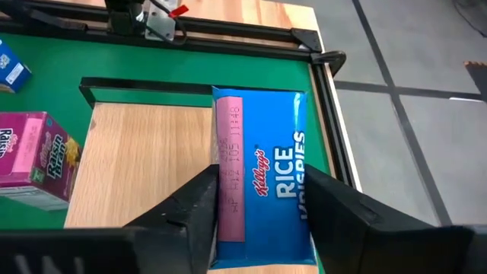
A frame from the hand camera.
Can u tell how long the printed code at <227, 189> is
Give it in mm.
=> 54 millimeters
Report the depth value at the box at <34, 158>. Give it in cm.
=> 22.3 centimeters
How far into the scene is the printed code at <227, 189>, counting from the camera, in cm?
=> 9.1 centimeters
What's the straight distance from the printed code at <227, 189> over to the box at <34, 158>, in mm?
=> 225 millimeters
